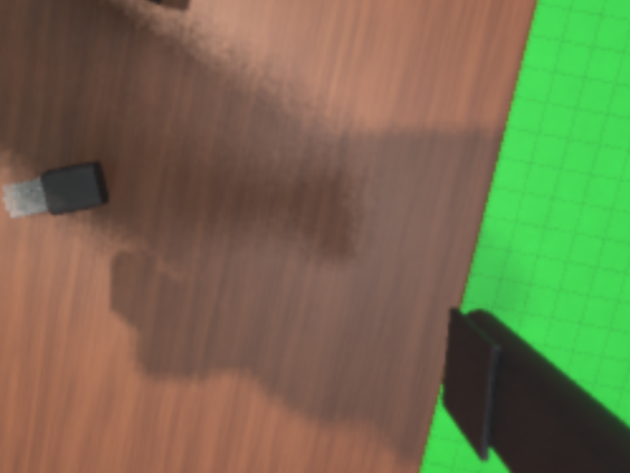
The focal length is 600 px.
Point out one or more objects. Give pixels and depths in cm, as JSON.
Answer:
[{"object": "plug", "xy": [59, 190], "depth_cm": 19.4}]

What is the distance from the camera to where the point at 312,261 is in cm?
22.4

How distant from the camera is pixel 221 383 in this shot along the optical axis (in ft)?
0.754

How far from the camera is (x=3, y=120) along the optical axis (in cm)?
20.0

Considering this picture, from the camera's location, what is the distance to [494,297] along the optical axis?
3.177 ft

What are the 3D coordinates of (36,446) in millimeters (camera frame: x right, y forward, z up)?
(-109, 226, -82)

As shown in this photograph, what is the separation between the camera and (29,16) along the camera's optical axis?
194mm

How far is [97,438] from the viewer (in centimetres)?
22.9

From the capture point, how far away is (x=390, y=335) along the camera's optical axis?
0.767ft

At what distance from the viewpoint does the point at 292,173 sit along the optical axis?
8.54 inches
